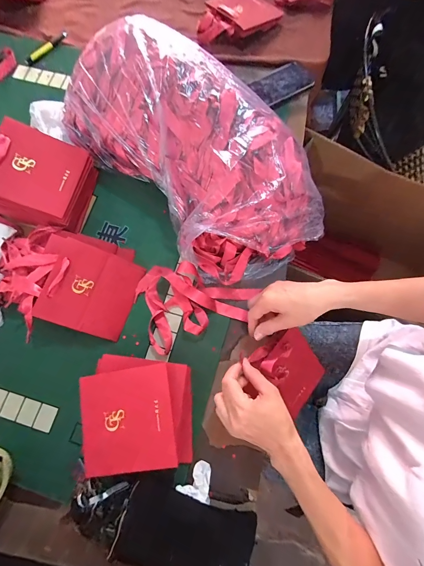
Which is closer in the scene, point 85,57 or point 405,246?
point 85,57

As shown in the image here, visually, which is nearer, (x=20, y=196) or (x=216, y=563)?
(x=216, y=563)

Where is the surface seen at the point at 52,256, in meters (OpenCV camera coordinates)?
(-0.262, -0.044, 0.449)

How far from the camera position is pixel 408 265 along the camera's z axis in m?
0.891

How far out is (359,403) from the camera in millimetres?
439

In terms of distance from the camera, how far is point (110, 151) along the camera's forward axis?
1.669 feet

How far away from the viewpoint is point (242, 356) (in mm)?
483

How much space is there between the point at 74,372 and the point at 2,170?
360 millimetres

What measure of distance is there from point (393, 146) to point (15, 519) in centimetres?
124.2

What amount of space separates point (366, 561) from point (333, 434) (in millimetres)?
167

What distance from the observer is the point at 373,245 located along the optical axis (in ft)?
2.971

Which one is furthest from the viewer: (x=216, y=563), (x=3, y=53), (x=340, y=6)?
(x=340, y=6)

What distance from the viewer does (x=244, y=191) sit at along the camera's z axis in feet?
1.428

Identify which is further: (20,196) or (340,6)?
(340,6)

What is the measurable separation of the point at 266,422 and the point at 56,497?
1.172 feet

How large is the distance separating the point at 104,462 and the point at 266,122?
575 mm

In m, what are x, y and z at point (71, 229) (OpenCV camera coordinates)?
(-0.262, -0.100, 0.508)

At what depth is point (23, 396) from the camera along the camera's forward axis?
0.456m

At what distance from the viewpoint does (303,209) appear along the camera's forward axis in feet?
1.505

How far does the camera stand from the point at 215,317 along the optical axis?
484 millimetres

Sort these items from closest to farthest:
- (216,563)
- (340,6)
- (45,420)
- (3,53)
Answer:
(216,563)
(45,420)
(3,53)
(340,6)

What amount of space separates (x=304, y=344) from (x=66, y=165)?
0.522 m

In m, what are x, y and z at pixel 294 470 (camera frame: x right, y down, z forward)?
(0.101, 0.230, 0.335)
